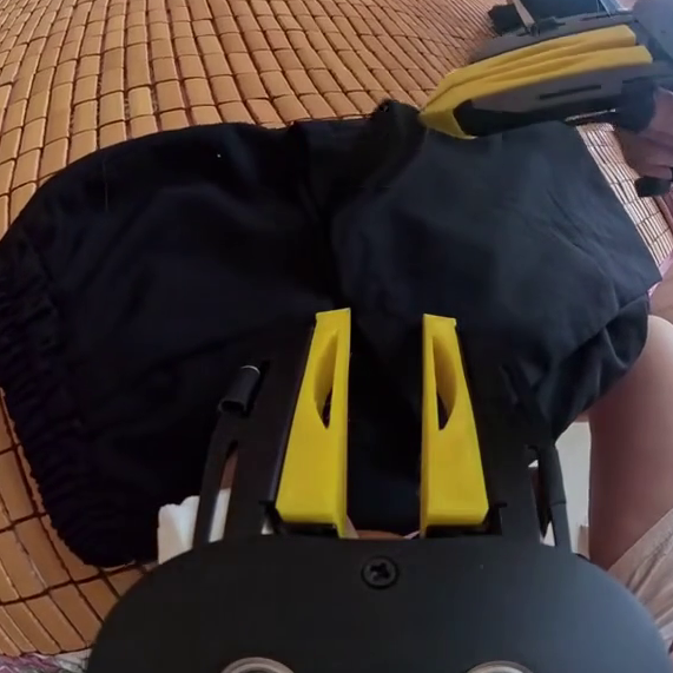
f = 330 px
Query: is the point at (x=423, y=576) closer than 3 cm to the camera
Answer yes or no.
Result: No.
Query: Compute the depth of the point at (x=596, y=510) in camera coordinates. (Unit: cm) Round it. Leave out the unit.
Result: 32
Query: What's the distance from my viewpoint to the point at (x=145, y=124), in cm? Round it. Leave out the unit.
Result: 24
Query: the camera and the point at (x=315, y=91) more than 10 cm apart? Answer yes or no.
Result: Yes.
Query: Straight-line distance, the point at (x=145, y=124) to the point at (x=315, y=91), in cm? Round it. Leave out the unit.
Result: 18
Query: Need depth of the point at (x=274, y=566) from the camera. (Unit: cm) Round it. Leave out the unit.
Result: 5
